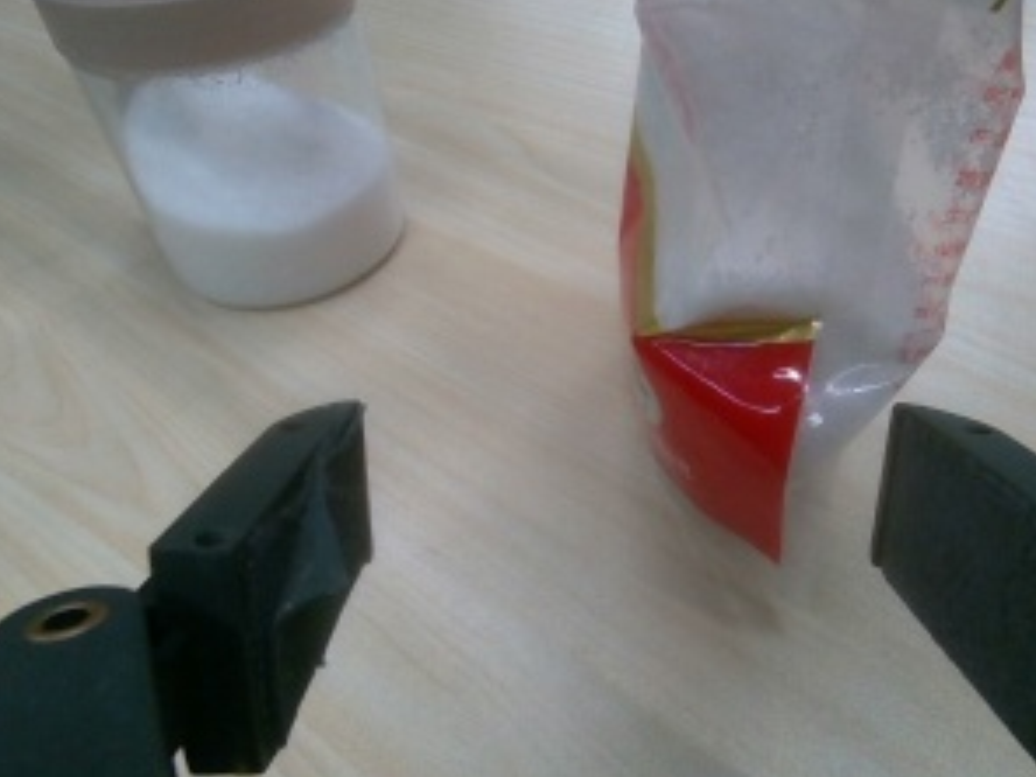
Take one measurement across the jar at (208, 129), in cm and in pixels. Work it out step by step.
True size ≈ 7.2 cm
Endpoints: (117, 150), (373, 94)
Size in the image = √((373 − 117)² + (150 − 94)²) = 262 px
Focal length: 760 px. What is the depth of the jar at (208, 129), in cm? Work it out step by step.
Distance = focal length × true size / size in the image = 760 × 7.2 / 262 = 20.9 cm
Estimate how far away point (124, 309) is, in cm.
24.6
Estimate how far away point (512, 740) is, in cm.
14.3
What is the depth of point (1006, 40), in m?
0.09
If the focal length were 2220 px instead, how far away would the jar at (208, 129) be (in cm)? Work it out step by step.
Distance = focal length × true size / size in the image = 2220 × 7.2 / 262 = 61.0 cm
